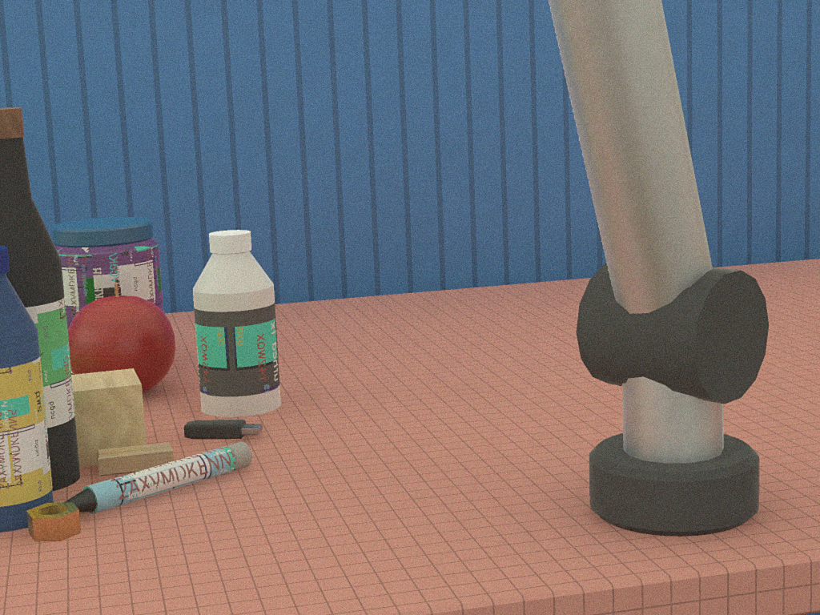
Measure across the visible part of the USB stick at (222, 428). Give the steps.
Physical size ≈ 5.4 cm
Endpoints: (184, 429), (262, 428)
Size in the image = √((262 - 184)² + (429 - 428)²) = 78 px
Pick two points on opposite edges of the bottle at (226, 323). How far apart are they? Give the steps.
Physical size ≈ 5.7 cm
Endpoints: (196, 326), (275, 320)
Size in the image = √((275 - 196)² + (326 - 320)²) = 79 px
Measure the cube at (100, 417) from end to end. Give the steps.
Physical size ≈ 4.3 cm
Endpoints: (75, 420), (144, 414)
Size in the image = √((144 - 75)² + (420 - 414)²) = 69 px
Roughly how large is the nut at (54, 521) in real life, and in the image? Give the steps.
Physical size ≈ 2.7 cm
Endpoints: (28, 524), (79, 519)
Size in the image = √((79 - 28)² + (524 - 519)²) = 51 px
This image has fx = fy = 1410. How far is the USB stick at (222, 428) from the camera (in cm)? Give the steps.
Depth = focal length × physical size / size in the image = 1410 × 5.4 / 78 = 97.6 cm
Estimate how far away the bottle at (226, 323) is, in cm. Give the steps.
Depth = focal length × physical size / size in the image = 1410 × 5.7 / 79 = 101.7 cm
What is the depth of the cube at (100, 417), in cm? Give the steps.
Depth = focal length × physical size / size in the image = 1410 × 4.3 / 69 = 87.9 cm
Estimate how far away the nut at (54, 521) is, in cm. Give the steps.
Depth = focal length × physical size / size in the image = 1410 × 2.7 / 51 = 74.6 cm
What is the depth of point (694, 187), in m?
0.72
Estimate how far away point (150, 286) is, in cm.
115.3
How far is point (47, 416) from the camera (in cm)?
85.1
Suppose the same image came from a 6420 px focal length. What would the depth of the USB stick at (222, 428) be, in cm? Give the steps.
Depth = focal length × physical size / size in the image = 6420 × 5.4 / 78 = 444.5 cm
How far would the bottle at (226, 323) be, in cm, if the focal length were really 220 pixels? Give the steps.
Depth = focal length × physical size / size in the image = 220 × 5.7 / 79 = 15.9 cm
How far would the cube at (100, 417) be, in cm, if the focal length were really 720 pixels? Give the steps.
Depth = focal length × physical size / size in the image = 720 × 4.3 / 69 = 44.9 cm
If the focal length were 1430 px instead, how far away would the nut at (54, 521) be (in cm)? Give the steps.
Depth = focal length × physical size / size in the image = 1430 × 2.7 / 51 = 75.7 cm
